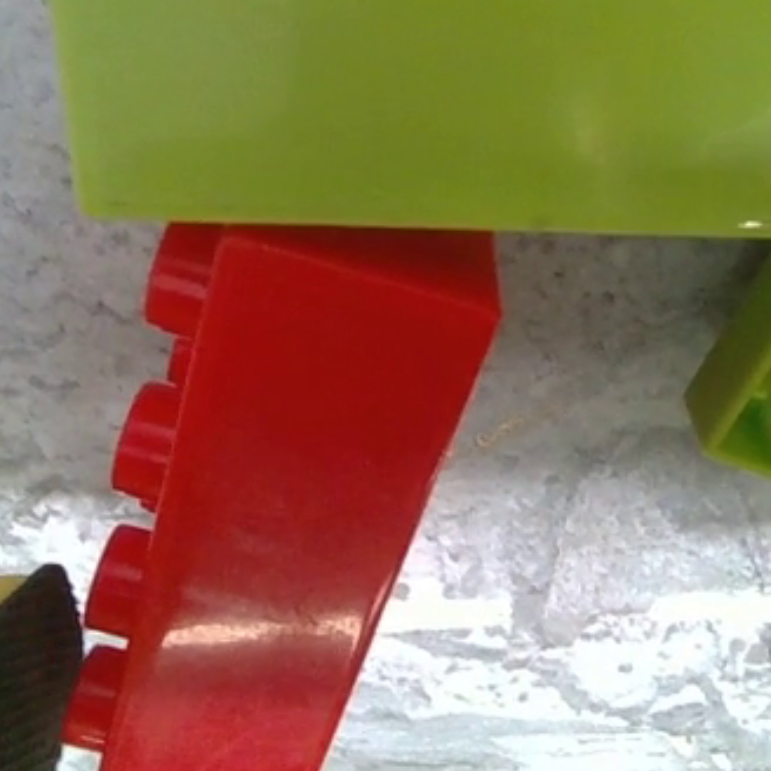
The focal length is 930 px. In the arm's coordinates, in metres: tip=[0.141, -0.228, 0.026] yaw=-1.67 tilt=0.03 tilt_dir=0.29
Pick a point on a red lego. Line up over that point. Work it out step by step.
Red lego: at (292, 440)
Where the gripper would land: (425, 526)
Offset right in the picture ≈ -0.010 m
Offset up in the picture ≈ 0.030 m
Picture right, in the arm's axes = (cos(yaw), sin(yaw)) = (cos(-1.67), sin(-1.67)) = (-0.099, -0.995)
Picture up, in the arm's axes = (-sin(yaw), cos(yaw)) = (0.995, -0.099)
Move = offset right × picture right + offset up × picture up = -0.010 × (-0.099, -0.995) + 0.030 × (0.995, -0.099) = (0.031, 0.007) m
Target = tip + move = (0.141, -0.228) + (0.031, 0.007) = (0.172, -0.221) m
Distance to move = √(0.031² + 0.007²) = 0.032 m
Lined up before the move (within 0.02 m)? 0.032 ≥ 0.02, so no
